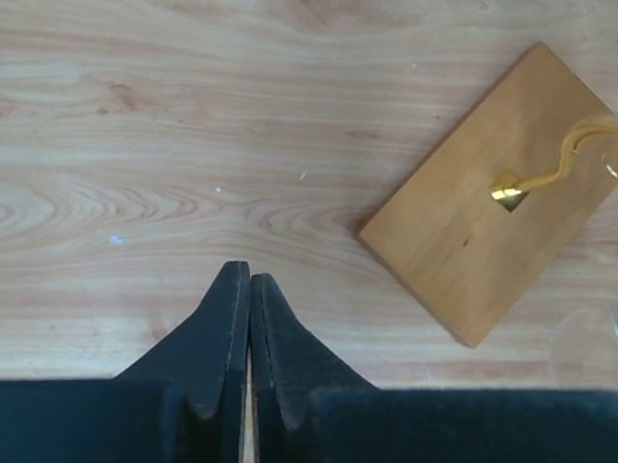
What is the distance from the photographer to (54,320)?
414mm

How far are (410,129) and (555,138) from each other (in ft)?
0.356

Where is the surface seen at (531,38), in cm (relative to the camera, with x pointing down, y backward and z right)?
(-15.6, -49.8, 17.8)

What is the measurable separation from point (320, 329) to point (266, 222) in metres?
0.088

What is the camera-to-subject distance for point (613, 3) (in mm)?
514

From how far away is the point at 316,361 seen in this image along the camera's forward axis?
0.300 ft

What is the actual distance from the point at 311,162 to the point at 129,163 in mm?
134

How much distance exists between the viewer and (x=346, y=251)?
45.8 centimetres

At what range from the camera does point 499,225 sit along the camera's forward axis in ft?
1.517

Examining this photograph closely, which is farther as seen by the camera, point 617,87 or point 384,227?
point 617,87

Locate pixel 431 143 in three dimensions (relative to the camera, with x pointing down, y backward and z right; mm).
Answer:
(-68, -476, 93)

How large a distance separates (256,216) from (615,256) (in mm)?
287

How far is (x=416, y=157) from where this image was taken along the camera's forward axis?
47.3 cm

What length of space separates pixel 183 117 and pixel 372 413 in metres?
0.427

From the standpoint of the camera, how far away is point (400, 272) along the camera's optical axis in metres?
0.446

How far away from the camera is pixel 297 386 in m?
0.081

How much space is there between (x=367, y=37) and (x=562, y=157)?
0.555 ft

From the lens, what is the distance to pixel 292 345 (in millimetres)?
97

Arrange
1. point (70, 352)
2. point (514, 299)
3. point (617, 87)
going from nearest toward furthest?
1. point (70, 352)
2. point (514, 299)
3. point (617, 87)

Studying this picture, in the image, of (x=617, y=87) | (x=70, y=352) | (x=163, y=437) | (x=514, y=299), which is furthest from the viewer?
(x=617, y=87)

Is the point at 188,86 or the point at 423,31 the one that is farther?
the point at 423,31

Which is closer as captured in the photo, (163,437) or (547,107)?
(163,437)

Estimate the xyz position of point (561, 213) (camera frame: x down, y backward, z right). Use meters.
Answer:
(-0.014, -0.472, 0.187)
